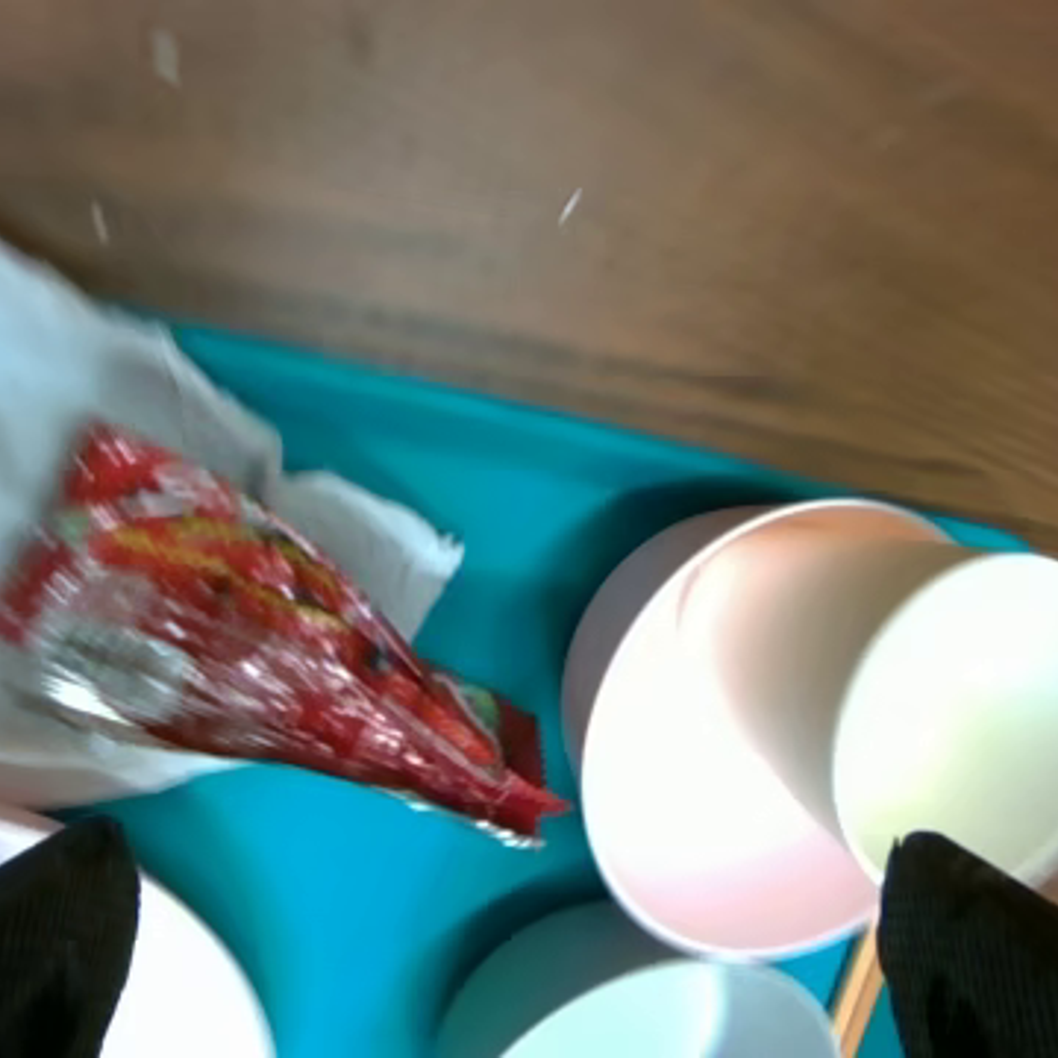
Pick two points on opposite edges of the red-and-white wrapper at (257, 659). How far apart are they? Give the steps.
True span ~ 12.9 cm
Endpoints: (35, 541), (551, 815)
Span in the image = sqrt((551 - 35)**2 + (815 - 541)**2) = 584 px
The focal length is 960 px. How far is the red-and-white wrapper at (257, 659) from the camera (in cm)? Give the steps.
Depth = focal length * true span / span in the image = 960 * 12.9 / 584 = 21.2 cm
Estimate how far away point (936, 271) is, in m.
0.270
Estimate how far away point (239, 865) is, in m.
0.246
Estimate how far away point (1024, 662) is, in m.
0.193
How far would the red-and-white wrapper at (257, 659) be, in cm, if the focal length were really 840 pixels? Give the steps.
Depth = focal length * true span / span in the image = 840 * 12.9 / 584 = 18.6 cm
